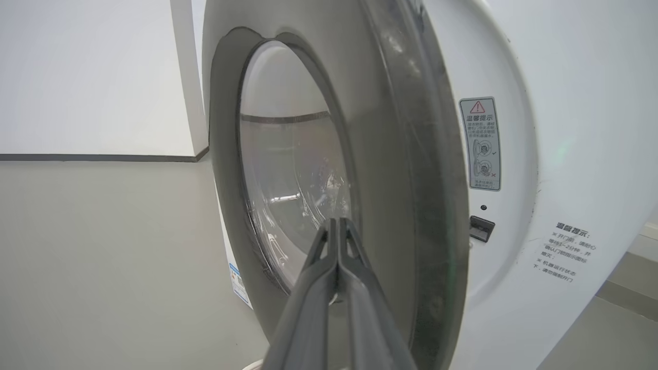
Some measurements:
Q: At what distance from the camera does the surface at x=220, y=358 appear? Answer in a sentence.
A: Looking through the camera, the surface at x=220, y=358 is about 59.0 cm away.
